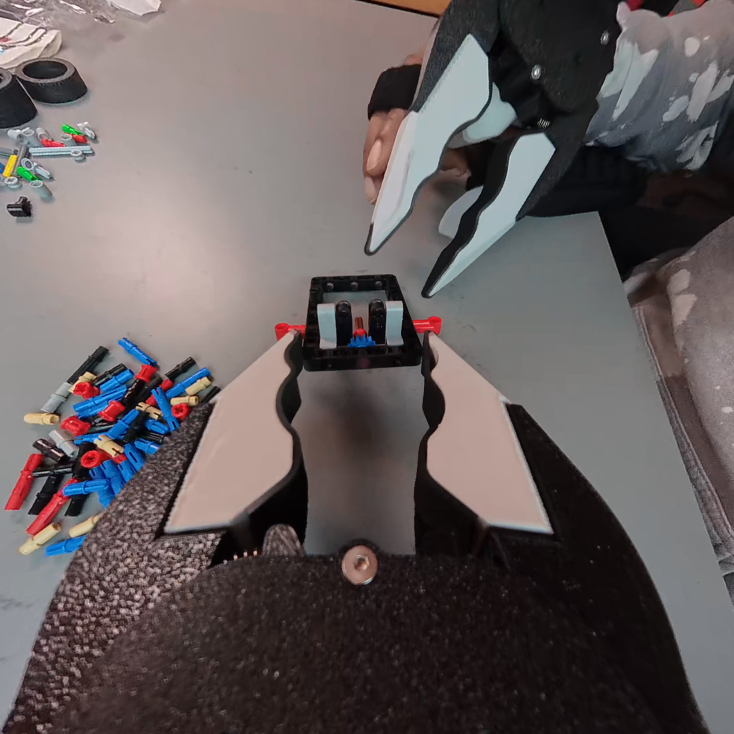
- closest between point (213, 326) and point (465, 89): point (465, 89)
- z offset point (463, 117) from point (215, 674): 10.9 centimeters
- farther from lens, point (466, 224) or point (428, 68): point (466, 224)
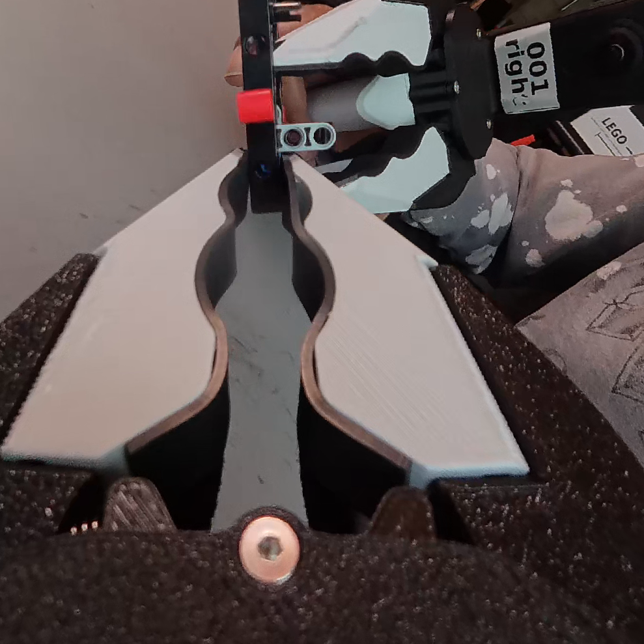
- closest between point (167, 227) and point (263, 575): point (263, 575)
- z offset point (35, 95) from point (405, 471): 12.4 centimeters
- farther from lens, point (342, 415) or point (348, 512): point (348, 512)
